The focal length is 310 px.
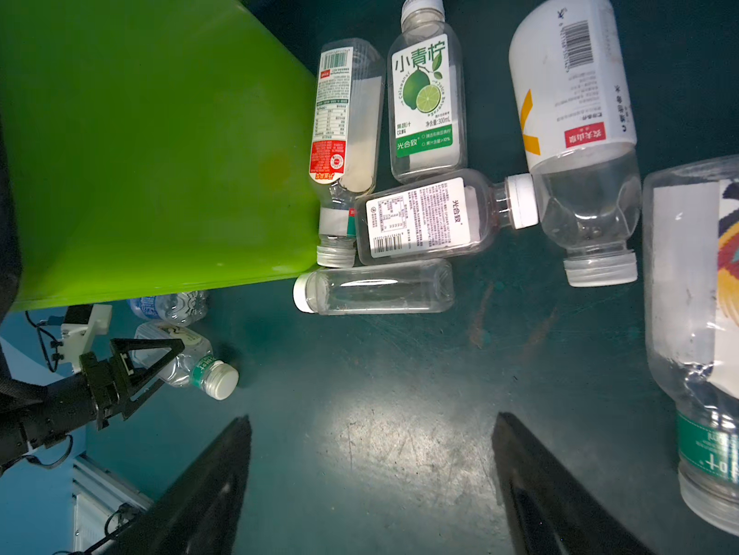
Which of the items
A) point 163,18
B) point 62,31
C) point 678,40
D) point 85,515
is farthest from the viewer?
point 85,515

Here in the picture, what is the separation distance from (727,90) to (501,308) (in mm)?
207

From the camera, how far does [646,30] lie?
227 millimetres

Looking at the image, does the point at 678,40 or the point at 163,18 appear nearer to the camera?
the point at 163,18

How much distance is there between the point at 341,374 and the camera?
36.5 centimetres

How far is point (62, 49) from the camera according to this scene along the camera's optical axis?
14.1 cm

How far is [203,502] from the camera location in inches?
2.93

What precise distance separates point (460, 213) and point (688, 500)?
228 mm

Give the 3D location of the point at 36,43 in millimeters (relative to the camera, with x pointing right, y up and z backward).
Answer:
(-152, 99, -132)

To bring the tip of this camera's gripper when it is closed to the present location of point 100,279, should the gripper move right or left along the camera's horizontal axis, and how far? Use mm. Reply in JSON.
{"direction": "left", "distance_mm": 140}

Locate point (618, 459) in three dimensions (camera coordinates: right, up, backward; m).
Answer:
(0.189, -0.128, -0.250)

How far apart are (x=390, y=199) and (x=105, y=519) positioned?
812 millimetres

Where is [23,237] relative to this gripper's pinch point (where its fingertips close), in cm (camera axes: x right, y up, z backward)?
(-14.4, 6.0, -3.1)

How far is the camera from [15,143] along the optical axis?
126mm

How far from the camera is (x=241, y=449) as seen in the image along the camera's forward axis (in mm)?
93

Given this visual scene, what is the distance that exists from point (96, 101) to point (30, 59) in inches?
1.01

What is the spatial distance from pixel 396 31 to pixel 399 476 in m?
0.44

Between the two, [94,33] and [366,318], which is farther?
[366,318]

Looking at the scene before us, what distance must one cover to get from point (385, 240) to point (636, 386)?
219 mm

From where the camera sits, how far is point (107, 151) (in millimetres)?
157

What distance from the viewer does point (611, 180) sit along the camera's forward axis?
19.9 centimetres

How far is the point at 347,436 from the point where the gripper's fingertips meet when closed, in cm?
29.4

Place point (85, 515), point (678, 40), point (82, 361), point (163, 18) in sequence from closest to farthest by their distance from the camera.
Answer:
point (163, 18)
point (678, 40)
point (82, 361)
point (85, 515)

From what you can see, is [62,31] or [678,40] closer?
[62,31]

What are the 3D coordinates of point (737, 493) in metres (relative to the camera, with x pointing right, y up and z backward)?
(0.212, -0.116, -0.193)

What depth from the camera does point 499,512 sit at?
29.2cm

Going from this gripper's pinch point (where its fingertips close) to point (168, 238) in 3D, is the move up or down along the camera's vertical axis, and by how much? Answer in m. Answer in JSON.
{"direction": "up", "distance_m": 0.066}
